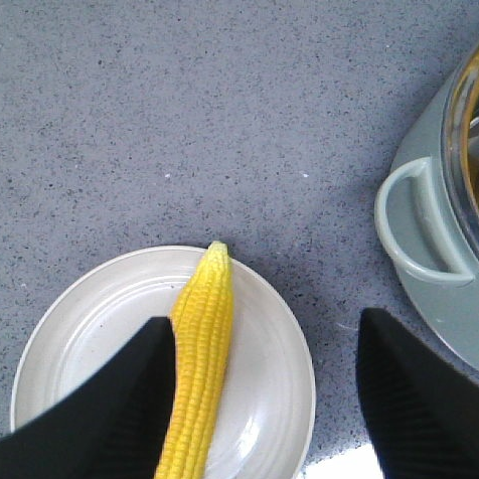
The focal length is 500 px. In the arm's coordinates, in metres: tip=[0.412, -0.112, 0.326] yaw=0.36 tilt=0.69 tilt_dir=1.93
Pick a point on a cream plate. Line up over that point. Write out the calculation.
Cream plate: pixel (267, 410)
Going straight down, the gripper lands at: (257, 367)
Gap right in the image ≈ 0.007 m
Gap up in the image ≈ -0.028 m
Image right, in the arm's axes = (cos(yaw), sin(yaw)) = (cos(0.36), sin(0.36)) = (0.936, 0.352)
Image up, in the arm's axes = (-sin(yaw), cos(yaw)) = (-0.352, 0.936)
Move = gap right × image right + gap up × image up = 0.007 × (0.936, 0.352) + (-0.028) × (-0.352, 0.936) = (0.016, -0.024) m
Target = tip + move = (0.412, -0.112) + (0.016, -0.024) = (0.428, -0.136) m
Distance to move = √(0.016² + (-0.024)²) = 0.029 m
Lined up to begin with (within 0.02 m)? 0.029 ≥ 0.02, so no
